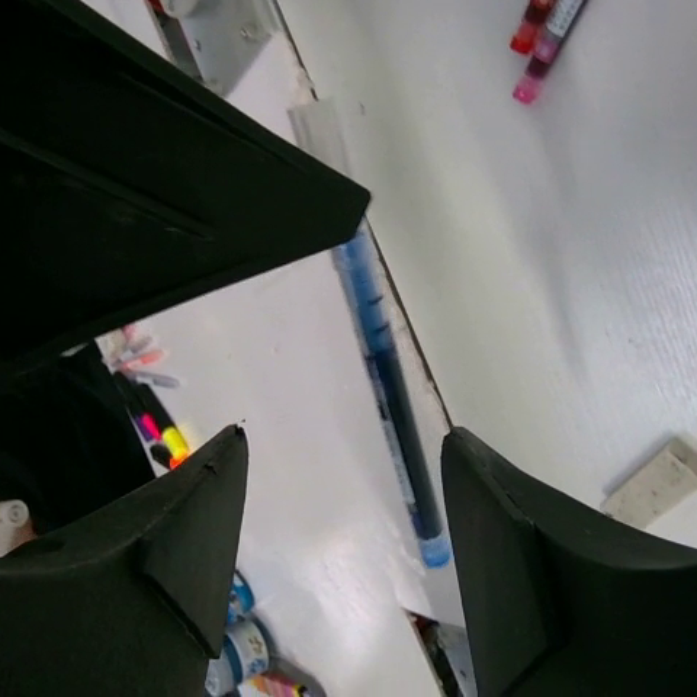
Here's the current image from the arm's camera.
To remove the beige-grey eraser block at (678, 471) from the shot by discarding one half, right or left, which half goes?
right
Panning which way, left or right, would bring the beige-grey eraser block at (678, 471) through the centre of the view before it exits?
right
